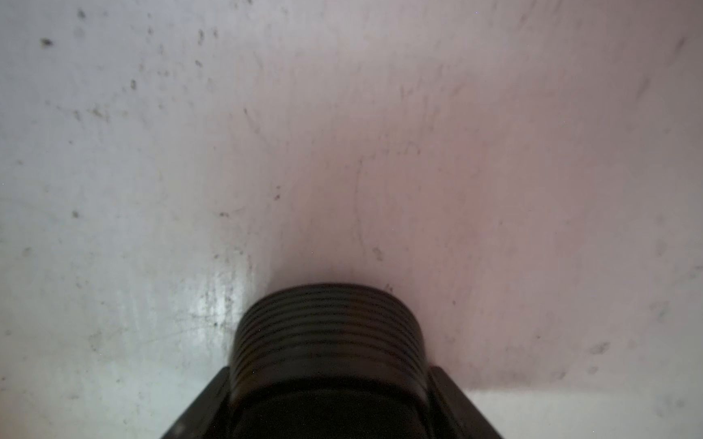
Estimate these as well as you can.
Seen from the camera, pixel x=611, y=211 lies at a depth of 8 centimetres.
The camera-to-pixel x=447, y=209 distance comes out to 8 centimetres.
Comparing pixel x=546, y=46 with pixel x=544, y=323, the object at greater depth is pixel x=544, y=323.
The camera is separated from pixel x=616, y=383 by 10 centimetres.
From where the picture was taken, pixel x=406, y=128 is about 8 centimetres away.
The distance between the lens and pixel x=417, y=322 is 9 centimetres.
